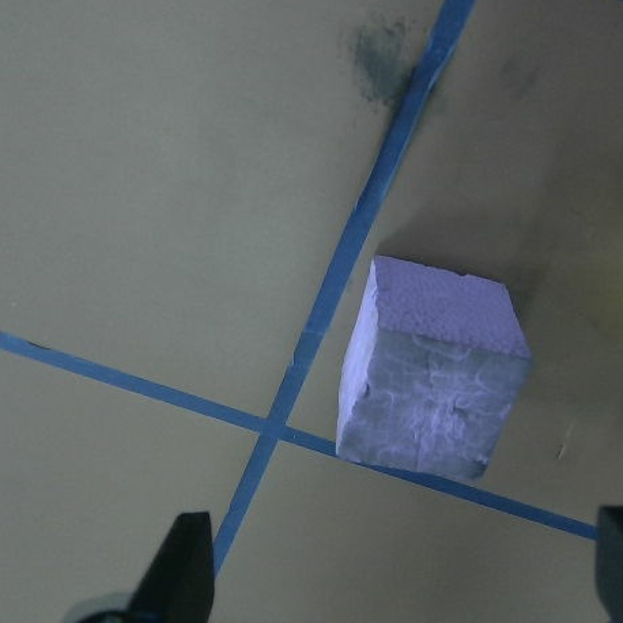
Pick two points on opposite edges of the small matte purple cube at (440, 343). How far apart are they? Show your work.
Actual size ~ 8.2 cm
Edges: (411, 471), (456, 273)
Apparent size = sqrt((456 - 411)**2 + (471 - 273)**2) = 203 px
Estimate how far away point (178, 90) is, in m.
0.238
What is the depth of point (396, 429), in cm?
23.8
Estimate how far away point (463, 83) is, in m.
0.233
